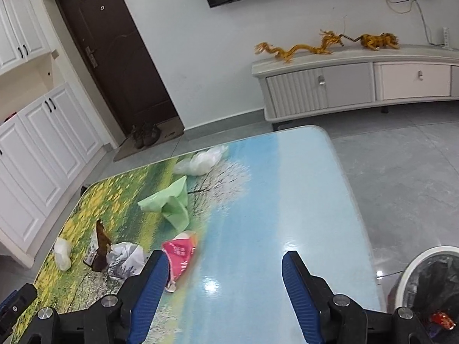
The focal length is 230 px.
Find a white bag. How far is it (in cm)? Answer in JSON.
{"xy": [200, 164], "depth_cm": 37.2}
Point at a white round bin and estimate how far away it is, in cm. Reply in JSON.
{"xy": [398, 300], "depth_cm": 28.7}
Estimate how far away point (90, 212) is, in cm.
45.4
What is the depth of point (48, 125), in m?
1.539
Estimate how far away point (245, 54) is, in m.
1.196
